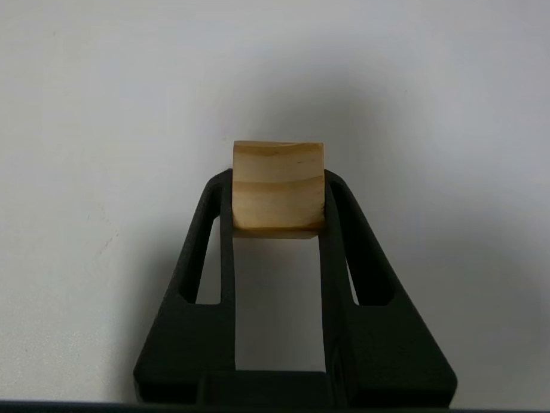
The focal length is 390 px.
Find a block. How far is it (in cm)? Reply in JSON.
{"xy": [277, 185], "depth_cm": 11.9}
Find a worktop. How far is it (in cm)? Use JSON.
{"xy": [1, 161], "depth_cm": 14.6}
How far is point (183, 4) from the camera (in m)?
0.180
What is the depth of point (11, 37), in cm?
16.0
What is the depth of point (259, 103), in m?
0.173
